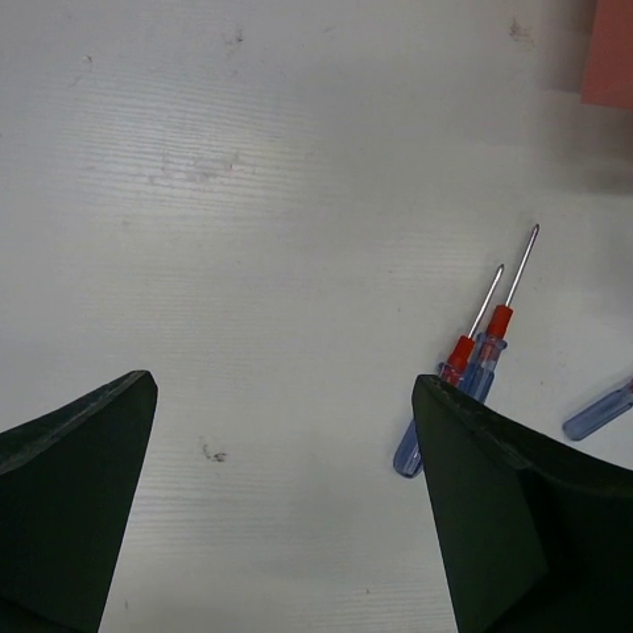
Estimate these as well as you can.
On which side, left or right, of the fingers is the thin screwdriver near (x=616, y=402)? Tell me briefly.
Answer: right
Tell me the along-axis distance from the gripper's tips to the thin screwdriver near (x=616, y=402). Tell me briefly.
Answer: 0.108 meters forward.
